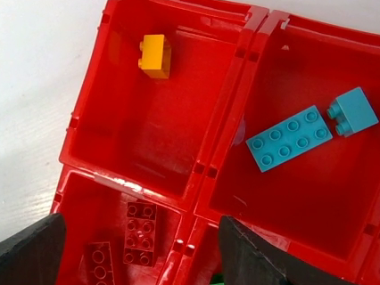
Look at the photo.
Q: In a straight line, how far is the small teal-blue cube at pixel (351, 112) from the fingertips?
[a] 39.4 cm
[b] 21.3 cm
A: [b]
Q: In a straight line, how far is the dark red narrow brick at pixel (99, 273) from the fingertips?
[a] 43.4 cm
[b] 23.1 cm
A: [b]
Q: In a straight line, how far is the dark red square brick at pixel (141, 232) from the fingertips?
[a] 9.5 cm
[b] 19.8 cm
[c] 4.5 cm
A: [b]
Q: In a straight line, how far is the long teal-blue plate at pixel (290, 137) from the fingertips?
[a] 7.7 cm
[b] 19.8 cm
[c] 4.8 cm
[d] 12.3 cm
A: [b]
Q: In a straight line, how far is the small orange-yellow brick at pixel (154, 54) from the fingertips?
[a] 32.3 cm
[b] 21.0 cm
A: [b]
